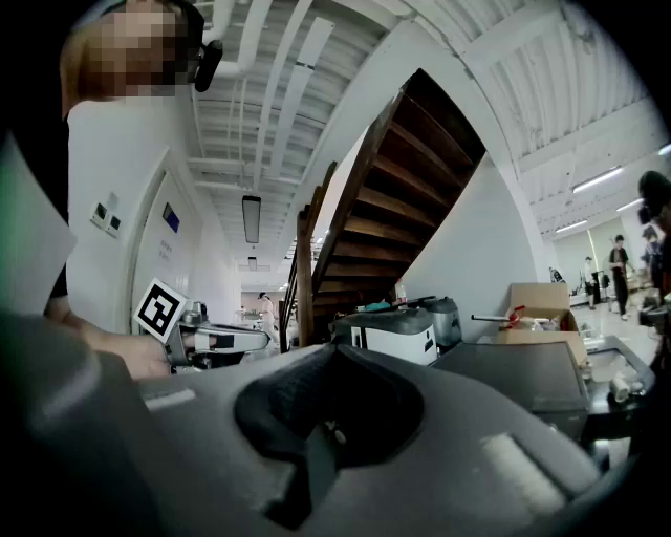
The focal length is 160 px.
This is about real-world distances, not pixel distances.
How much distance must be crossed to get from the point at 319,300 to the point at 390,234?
124.9 centimetres

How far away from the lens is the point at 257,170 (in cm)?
120.1

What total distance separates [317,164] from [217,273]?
2.146 metres

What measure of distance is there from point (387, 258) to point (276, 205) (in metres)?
1.727

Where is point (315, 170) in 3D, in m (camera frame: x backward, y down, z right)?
(-1.379, -0.923, -0.187)

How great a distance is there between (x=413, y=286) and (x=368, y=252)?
924 mm

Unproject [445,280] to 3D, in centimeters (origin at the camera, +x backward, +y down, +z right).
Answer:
(-169.3, 17.6, 134.8)

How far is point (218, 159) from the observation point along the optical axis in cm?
117.2

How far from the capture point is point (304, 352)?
90 mm

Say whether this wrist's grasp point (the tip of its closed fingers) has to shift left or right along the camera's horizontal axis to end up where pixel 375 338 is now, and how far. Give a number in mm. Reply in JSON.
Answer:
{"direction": "right", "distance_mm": 247}

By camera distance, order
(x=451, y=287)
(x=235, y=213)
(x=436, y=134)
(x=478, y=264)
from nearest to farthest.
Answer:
(x=436, y=134), (x=478, y=264), (x=451, y=287), (x=235, y=213)

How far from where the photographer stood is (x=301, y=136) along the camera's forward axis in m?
1.288

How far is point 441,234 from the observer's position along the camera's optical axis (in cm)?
172.9

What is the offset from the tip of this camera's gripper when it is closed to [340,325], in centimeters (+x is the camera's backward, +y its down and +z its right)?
(-99.6, 37.9, 4.8)

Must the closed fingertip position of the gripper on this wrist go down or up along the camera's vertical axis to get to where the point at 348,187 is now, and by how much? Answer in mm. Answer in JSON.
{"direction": "up", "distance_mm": 699}

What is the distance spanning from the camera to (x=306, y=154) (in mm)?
1505

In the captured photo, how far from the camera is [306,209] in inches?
78.36

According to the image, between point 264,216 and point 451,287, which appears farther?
point 264,216

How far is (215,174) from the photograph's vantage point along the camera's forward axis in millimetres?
1381

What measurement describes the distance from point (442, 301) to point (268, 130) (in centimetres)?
222.2

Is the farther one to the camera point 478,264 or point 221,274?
point 221,274

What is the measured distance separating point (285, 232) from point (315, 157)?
162.7 centimetres

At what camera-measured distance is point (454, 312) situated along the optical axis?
1.272 metres

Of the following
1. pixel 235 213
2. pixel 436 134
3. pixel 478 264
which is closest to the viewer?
pixel 436 134

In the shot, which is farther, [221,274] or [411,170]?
[221,274]

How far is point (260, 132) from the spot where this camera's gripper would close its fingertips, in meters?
1.382

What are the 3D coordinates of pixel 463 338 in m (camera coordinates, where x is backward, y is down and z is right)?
(-1.419, 0.828, 1.485)
